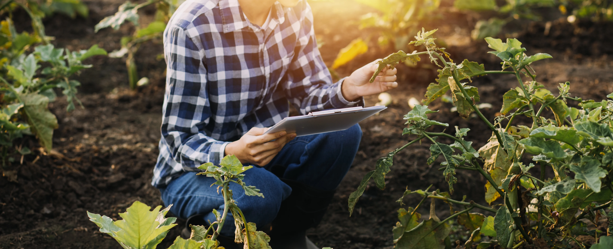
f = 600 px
[request] Before I go further, how long is the large green leaf @ x=40, y=118 (meters)? A rough figure will do. Tell me briefly.
[reply] Approximately 0.2 m.
[request] Which is nearest the camera out of the clipboard @ x=324, y=121 and the large green leaf @ x=40, y=118? Tell me briefly.
[reply] Should be the clipboard.
[request] What's the end-to-end length of the clipboard @ x=324, y=121 (meters)? A rough figure will do. Tell me briefly.
[reply] Estimated 0.3 m.
